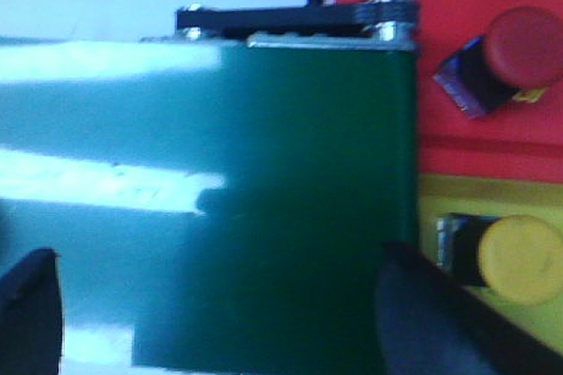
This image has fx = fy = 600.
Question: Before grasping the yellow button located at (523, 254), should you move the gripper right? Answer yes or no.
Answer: yes

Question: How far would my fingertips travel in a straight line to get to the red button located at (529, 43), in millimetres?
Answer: 213mm

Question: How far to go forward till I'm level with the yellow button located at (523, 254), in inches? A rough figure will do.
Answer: 5in

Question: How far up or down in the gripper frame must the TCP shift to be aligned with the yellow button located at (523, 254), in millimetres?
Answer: down 68mm

